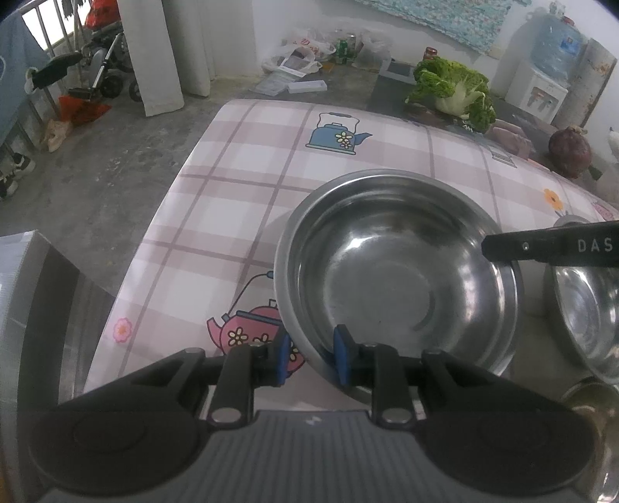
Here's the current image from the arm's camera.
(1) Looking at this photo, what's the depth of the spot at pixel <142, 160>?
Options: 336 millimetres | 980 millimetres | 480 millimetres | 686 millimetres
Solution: 980 millimetres
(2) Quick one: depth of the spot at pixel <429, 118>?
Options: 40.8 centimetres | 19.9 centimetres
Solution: 40.8 centimetres
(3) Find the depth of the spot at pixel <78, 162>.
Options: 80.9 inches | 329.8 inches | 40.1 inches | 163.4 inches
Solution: 40.1 inches
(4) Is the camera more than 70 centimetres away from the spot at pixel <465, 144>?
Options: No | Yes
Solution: No
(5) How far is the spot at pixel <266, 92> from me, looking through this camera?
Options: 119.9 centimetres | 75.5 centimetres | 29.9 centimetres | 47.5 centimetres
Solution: 119.9 centimetres
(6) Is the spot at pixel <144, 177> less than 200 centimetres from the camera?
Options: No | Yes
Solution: Yes
